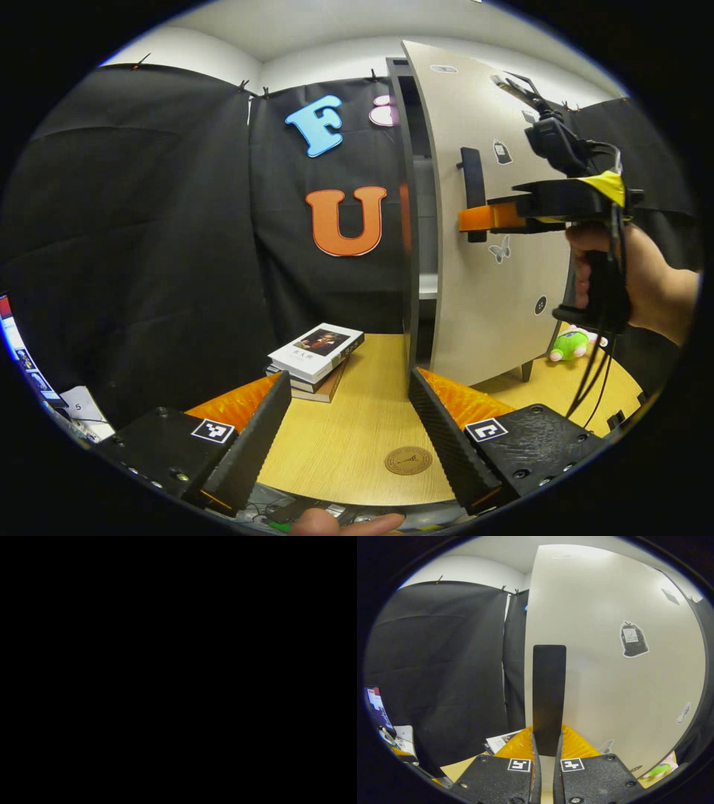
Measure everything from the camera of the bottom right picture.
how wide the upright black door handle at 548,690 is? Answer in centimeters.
3 cm
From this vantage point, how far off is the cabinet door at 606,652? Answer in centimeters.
13 cm
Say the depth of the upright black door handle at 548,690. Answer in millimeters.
115 mm
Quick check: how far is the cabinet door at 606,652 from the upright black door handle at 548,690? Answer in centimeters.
9 cm
